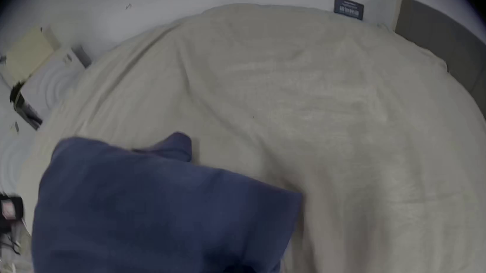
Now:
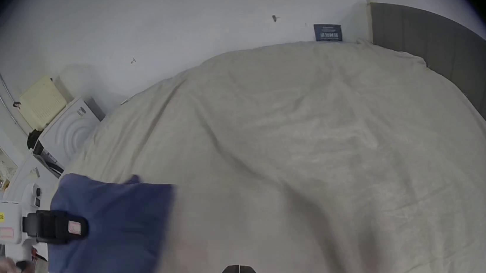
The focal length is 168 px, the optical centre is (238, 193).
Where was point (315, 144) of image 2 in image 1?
[310, 99]
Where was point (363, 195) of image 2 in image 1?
[363, 174]
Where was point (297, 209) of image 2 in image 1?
[271, 174]
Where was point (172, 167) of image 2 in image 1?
[134, 110]
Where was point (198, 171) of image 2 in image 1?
[159, 115]
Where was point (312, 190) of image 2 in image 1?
[296, 154]
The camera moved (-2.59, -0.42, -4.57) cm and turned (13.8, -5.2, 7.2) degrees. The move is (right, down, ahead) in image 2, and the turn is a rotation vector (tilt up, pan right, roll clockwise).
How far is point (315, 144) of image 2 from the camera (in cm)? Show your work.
Same point in image 1: (310, 99)
Lens distortion: too large to triangulate
Estimated depth ≈ 20.6 cm
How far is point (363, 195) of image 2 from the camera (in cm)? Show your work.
Same point in image 1: (363, 174)
Lens distortion: too large to triangulate
Estimated depth ≈ 15.1 cm
